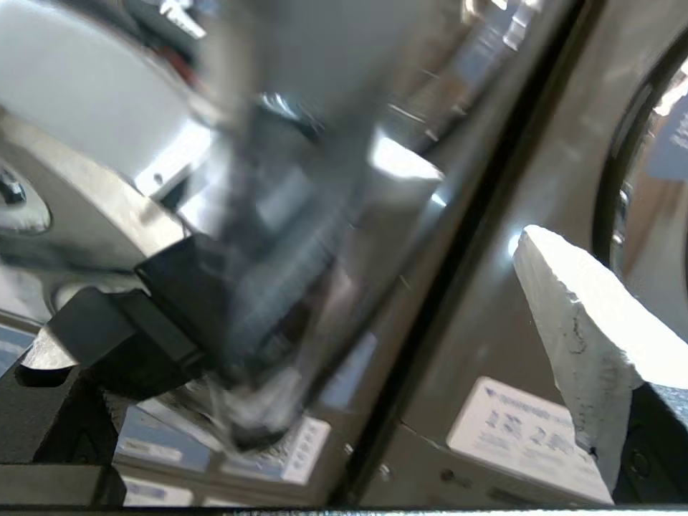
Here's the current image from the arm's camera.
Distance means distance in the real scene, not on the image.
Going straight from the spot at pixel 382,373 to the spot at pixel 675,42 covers 43.3 centimeters.
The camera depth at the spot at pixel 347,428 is 53.5 centimeters.
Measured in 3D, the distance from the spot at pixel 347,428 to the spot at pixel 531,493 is 23.0 centimeters.
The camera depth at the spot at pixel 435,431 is 53.9 centimeters.
